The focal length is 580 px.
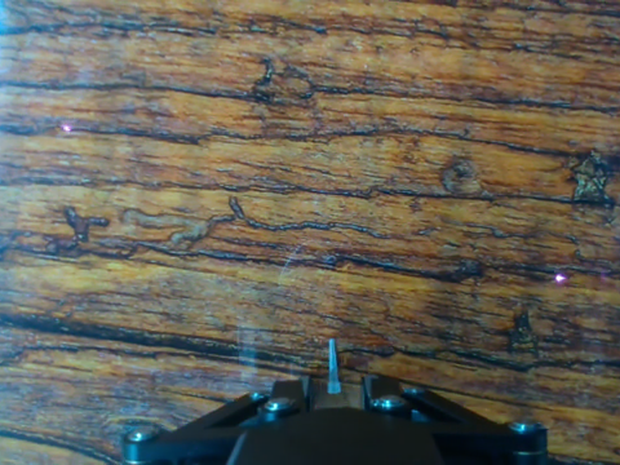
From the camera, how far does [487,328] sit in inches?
10.46

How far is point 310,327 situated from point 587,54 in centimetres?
17.7

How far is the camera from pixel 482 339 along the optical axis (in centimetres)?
26.6

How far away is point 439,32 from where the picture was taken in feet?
0.855

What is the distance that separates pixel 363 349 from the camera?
0.268 metres

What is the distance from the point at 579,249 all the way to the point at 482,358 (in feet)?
0.220

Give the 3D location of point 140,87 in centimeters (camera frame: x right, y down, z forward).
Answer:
(-7.6, -6.5, 26.6)

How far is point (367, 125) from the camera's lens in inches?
10.38

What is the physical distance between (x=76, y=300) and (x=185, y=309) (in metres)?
0.048

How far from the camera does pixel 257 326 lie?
0.269 m

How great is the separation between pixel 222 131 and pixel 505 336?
160 mm

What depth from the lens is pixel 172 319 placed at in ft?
0.887

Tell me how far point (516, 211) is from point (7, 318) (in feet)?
0.772

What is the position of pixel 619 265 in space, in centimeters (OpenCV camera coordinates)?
(14.3, 1.5, 26.2)

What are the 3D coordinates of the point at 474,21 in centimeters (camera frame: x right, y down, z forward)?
(7.4, -9.5, 26.0)

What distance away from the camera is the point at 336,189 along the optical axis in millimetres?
265

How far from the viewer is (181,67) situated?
0.265m

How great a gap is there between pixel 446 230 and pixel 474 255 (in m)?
0.017
